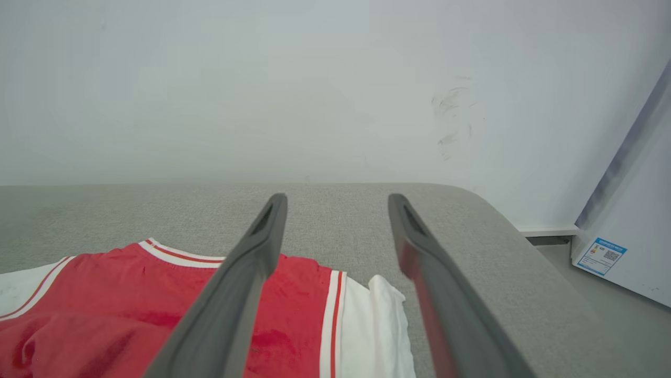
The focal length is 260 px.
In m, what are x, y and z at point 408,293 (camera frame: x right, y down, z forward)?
(0.077, 0.110, 0.270)

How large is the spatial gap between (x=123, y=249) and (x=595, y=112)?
3.235ft

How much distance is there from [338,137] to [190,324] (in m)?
0.579

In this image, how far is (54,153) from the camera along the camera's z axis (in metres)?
0.588

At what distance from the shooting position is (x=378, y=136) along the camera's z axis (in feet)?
2.036

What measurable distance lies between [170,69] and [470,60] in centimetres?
63.1

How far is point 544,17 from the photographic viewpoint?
0.506 meters

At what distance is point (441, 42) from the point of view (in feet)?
1.719

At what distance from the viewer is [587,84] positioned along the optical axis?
0.576 m

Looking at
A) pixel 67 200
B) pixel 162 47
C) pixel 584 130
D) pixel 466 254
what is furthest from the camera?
pixel 584 130

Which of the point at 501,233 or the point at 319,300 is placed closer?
the point at 319,300

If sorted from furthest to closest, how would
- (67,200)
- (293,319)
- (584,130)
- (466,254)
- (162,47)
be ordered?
(584,130) → (162,47) → (67,200) → (466,254) → (293,319)

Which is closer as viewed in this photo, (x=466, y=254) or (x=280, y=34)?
(x=466, y=254)

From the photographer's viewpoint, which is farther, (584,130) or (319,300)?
(584,130)

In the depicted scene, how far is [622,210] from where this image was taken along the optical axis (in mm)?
623

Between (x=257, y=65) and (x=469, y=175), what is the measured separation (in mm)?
590

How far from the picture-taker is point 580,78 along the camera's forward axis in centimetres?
56.8

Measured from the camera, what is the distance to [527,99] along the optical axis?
0.591 m

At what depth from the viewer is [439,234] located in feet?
1.162

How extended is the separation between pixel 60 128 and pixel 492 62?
98.5 centimetres

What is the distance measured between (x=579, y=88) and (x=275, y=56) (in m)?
0.699

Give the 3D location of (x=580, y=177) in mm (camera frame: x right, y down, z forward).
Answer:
(709, -33, 720)

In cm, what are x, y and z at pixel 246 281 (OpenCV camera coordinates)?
(-2.5, 2.6, 7.3)
